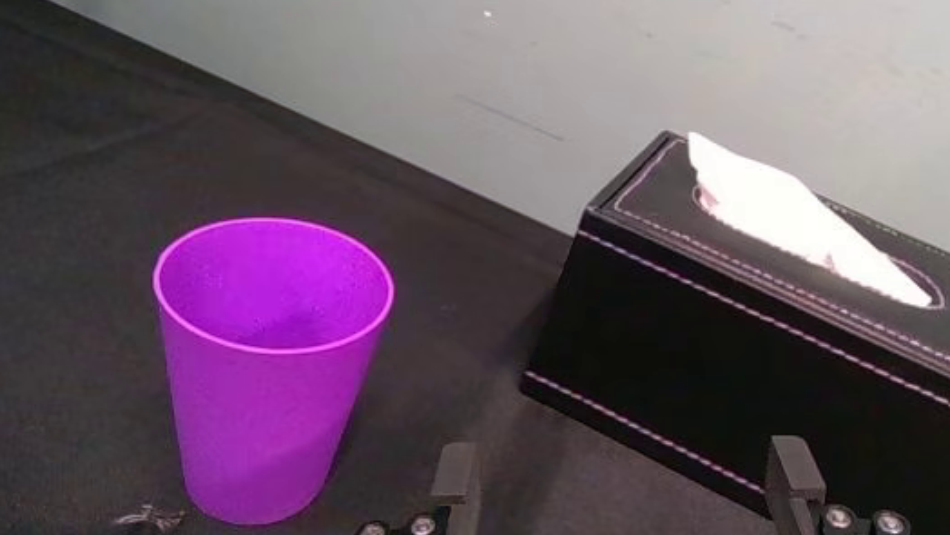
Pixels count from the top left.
Width of the purple cup please.
Options: 32 mm | 163 mm | 95 mm | 55 mm
Answer:
55 mm
How far is the black tissue box seen at (807, 359) away from the purple cup seen at (272, 367)?
Options: 94 mm | 49 mm | 180 mm | 346 mm
Answer:
180 mm
Tell me the distance from the camera to the black tissue box.
Options: 56 mm | 260 mm | 120 mm
Answer:
260 mm
What is the longest measurement of the purple cup?
Options: 95 mm | 62 mm
Answer:
95 mm
